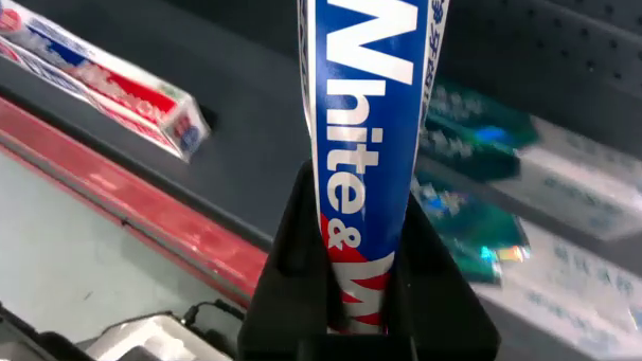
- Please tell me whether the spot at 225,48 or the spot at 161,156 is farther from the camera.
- the spot at 225,48
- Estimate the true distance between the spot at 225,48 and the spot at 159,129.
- around 0.129 metres
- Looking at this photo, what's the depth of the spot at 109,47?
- around 0.329 metres
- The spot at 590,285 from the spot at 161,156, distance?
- around 0.338 metres
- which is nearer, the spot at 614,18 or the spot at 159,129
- the spot at 159,129
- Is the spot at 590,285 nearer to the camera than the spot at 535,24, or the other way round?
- the spot at 590,285
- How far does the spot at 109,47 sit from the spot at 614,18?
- around 0.455 metres
